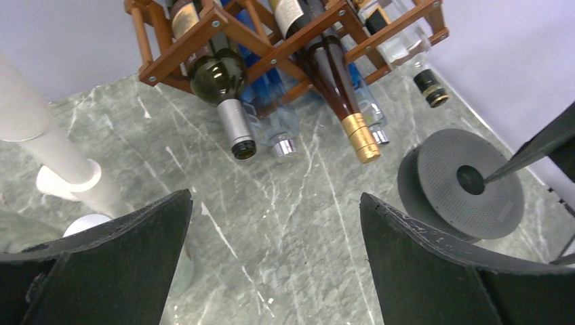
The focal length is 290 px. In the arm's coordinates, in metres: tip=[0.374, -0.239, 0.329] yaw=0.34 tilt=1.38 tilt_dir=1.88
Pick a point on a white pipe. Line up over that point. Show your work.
White pipe: at (28, 128)
Going straight down, the gripper lands at: (240, 276)
Error right in the image ≈ -0.148 m
Error up in the image ≈ 0.045 m
Image right, in the arm's axes = (cos(yaw), sin(yaw)) = (cos(0.34), sin(0.34)) = (0.943, 0.333)
Image up, in the arm's axes = (-sin(yaw), cos(yaw)) = (-0.333, 0.943)
Move = error right × image right + error up × image up = -0.148 × (0.943, 0.333) + 0.045 × (-0.333, 0.943) = (-0.155, -0.007) m
Goal = tip + move = (0.374, -0.239) + (-0.155, -0.007) = (0.219, -0.246) m
Length of the move = √((-0.155)² + (-0.007)²) = 0.155 m
Lined up already (within 0.02 m)? 0.155 ≥ 0.02, so no
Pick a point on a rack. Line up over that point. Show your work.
Rack: at (161, 70)
Going straight down, the gripper lands at: (240, 276)
Error right in the image ≈ -0.119 m
Error up in the image ≈ 0.198 m
Image right, in the arm's axes = (cos(yaw), sin(yaw)) = (cos(0.34), sin(0.34)) = (0.943, 0.333)
Image up, in the arm's axes = (-sin(yaw), cos(yaw)) = (-0.333, 0.943)
Move = error right × image right + error up × image up = -0.119 × (0.943, 0.333) + 0.198 × (-0.333, 0.943) = (-0.178, 0.147) m
Goal = tip + move = (0.374, -0.239) + (-0.178, 0.147) = (0.196, -0.092) m
Length of the move = √((-0.178)² + 0.147²) = 0.231 m
Lined up already (within 0.02 m)? 0.231 ≥ 0.02, so no
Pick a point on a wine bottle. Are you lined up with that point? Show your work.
Wine bottle: at (320, 59)
Going straight down, the gripper lands at: (240, 276)
Error right in the image ≈ 0.077 m
Error up in the image ≈ 0.265 m
Image right, in the arm's axes = (cos(yaw), sin(yaw)) = (cos(0.34), sin(0.34)) = (0.943, 0.333)
Image up, in the arm's axes = (-sin(yaw), cos(yaw)) = (-0.333, 0.943)
Move = error right × image right + error up × image up = 0.077 × (0.943, 0.333) + 0.265 × (-0.333, 0.943) = (-0.016, 0.276) m
Goal = tip + move = (0.374, -0.239) + (-0.016, 0.276) = (0.358, 0.037) m
Length of the move = √((-0.016)² + 0.276²) = 0.276 m
Lined up (within 0.02 m)? 0.276 ≥ 0.02, so no
